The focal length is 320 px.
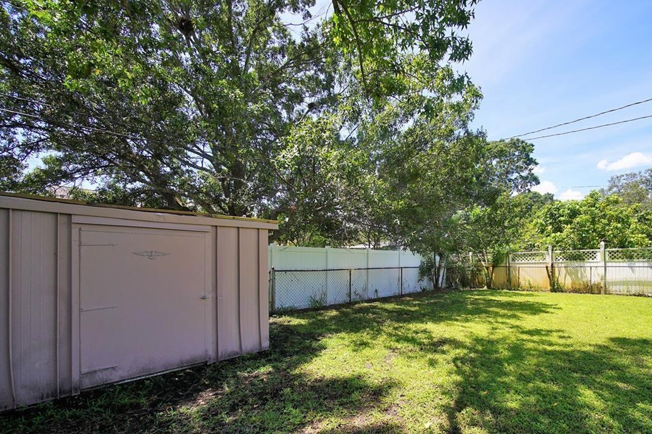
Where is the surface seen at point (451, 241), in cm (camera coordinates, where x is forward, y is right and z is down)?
(1014, 436, 88)

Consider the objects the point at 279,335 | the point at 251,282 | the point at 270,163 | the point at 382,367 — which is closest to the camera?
the point at 382,367

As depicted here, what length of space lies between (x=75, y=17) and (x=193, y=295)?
13.0 ft

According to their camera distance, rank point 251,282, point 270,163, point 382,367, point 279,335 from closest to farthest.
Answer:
point 382,367
point 251,282
point 279,335
point 270,163

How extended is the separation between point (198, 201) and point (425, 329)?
585 cm

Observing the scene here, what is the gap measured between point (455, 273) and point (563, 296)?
4640mm

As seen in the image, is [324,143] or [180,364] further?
[324,143]

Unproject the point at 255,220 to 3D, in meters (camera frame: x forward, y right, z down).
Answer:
(4.87, -0.90, 0.12)

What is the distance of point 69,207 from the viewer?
3.74 m

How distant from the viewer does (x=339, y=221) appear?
8543mm

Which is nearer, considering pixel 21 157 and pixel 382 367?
pixel 382 367

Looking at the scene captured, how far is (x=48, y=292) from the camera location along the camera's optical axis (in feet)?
11.6

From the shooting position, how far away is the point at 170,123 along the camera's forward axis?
679 cm

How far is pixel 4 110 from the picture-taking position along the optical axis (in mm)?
6580

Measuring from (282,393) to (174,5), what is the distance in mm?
7477

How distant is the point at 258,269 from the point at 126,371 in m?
1.87

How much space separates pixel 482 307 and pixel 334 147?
18.4 feet

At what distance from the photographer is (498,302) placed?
8.61 metres

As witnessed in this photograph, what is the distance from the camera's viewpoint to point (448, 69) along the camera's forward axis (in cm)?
667

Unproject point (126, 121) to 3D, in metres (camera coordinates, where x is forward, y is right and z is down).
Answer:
(6.85, -3.40, -1.59)

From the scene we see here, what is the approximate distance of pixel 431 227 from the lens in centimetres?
881

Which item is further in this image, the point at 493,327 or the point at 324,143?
the point at 324,143

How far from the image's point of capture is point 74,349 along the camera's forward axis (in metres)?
3.56
